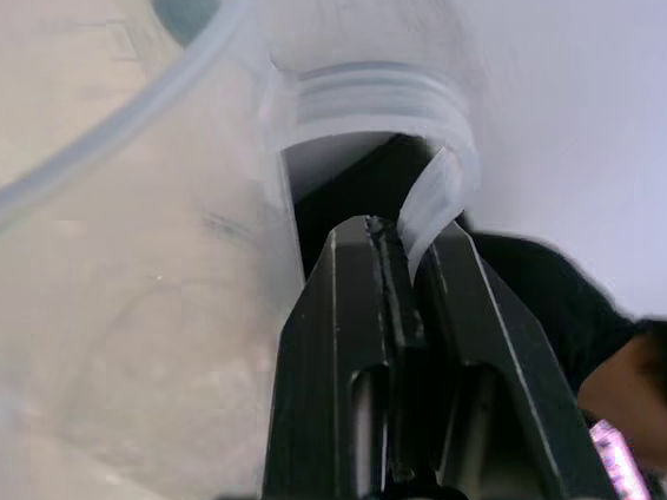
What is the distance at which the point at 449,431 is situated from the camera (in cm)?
6.2

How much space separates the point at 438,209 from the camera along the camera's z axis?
7.2cm

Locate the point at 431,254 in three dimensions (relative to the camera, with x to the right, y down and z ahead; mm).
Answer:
(15, 1, 69)

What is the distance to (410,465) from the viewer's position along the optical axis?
0.067 meters

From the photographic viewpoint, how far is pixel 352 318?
0.061 m

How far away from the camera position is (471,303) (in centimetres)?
6.3

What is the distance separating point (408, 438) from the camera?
0.066 m

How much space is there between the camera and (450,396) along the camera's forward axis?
0.195 feet

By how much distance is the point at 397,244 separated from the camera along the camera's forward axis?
0.241 feet

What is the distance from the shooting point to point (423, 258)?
2.73 inches
